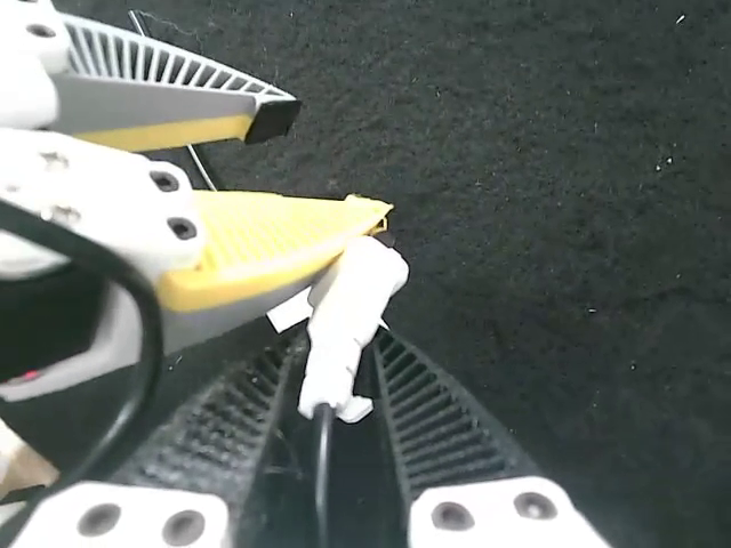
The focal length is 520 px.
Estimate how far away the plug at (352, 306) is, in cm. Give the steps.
Real size ≈ 3.8 cm
Endpoints: (324, 402), (373, 238)
Size in the image = √((373 - 324)² + (402 - 238)²) = 171 px
Distance from the camera = focal length × real size / size in the image = 520 × 3.8 / 171 = 11.6 cm
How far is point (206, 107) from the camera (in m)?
0.123
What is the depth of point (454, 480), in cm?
8.2
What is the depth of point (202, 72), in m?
0.120
